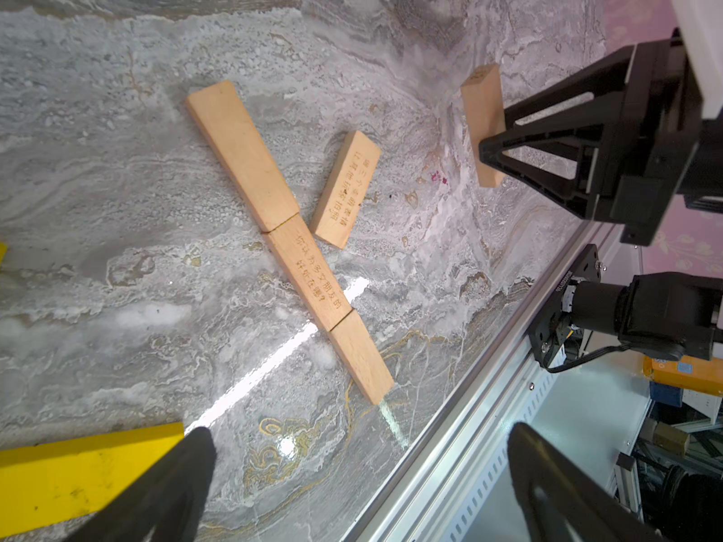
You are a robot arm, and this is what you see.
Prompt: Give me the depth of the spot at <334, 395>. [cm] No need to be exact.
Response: Around 24 centimeters.

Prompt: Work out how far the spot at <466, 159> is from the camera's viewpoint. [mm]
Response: Roughly 293 millimeters from the viewpoint.

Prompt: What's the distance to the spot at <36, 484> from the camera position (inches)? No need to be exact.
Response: Approximately 5 inches.

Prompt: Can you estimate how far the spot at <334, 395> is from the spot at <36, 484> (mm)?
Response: Looks like 158 millimeters.

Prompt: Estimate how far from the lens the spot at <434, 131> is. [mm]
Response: The spot at <434, 131> sits about 265 millimeters away.

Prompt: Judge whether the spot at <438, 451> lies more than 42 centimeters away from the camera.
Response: No

